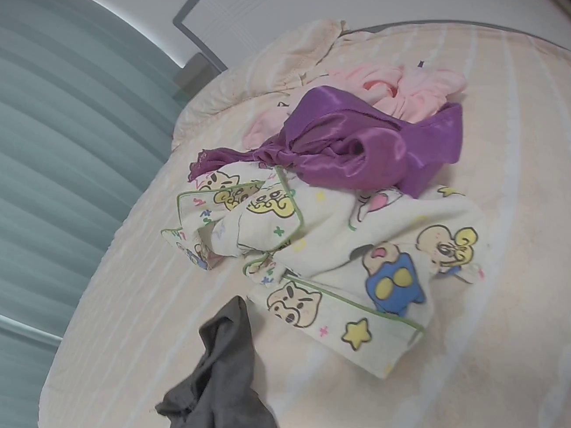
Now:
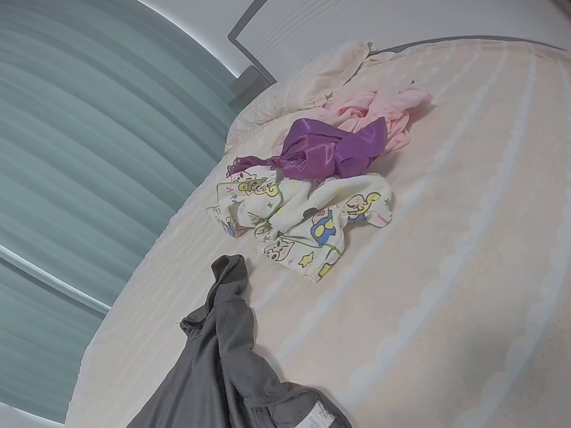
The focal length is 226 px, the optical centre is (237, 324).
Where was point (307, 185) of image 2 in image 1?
[348, 201]
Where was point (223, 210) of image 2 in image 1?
[190, 235]
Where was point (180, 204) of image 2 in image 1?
[124, 213]
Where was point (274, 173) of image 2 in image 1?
[274, 175]
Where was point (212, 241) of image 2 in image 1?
[173, 270]
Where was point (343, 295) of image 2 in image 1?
[435, 410]
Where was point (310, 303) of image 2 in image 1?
[379, 419]
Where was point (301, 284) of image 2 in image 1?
[356, 378]
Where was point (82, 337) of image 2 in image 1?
[36, 374]
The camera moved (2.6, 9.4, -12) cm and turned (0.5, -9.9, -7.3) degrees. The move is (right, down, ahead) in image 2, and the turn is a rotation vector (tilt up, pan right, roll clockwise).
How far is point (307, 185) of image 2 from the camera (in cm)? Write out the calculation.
Same point in image 1: (348, 201)
Lens distortion: too large to triangulate
Depth ≈ 24.0 cm
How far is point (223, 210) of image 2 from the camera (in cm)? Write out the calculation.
Same point in image 1: (190, 235)
Lens distortion: too large to triangulate
Depth ≈ 35.2 cm
